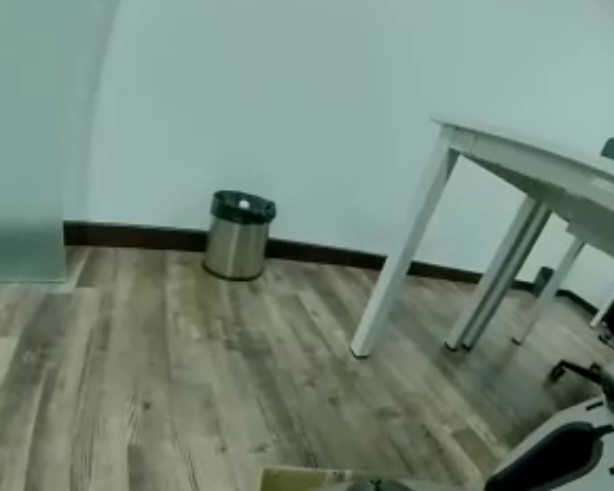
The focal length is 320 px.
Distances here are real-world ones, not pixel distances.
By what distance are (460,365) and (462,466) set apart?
0.533 m

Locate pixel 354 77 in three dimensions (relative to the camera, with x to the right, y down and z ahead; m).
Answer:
(0.181, -0.726, 1.348)

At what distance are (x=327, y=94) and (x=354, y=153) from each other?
0.292 m

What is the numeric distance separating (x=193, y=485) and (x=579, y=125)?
2.962 meters

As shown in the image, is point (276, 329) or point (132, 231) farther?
point (132, 231)

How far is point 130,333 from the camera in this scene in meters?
0.834

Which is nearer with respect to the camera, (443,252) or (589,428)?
(589,428)

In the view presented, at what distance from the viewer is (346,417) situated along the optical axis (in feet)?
2.386

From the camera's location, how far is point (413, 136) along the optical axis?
5.088 ft

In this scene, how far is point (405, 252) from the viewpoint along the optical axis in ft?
2.855

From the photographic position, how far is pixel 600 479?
0.097m

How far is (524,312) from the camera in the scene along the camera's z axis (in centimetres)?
197.5

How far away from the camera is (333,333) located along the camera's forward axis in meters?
1.091

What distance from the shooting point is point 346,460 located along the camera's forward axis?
0.603m

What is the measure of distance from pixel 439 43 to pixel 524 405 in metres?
1.656

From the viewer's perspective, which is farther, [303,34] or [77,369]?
[303,34]

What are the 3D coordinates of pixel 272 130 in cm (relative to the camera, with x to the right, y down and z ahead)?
(-14.6, -47.1, 134.0)

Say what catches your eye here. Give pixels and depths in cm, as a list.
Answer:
- metal bin (240,235): 121.0 cm
- box (301,477): 41.5 cm
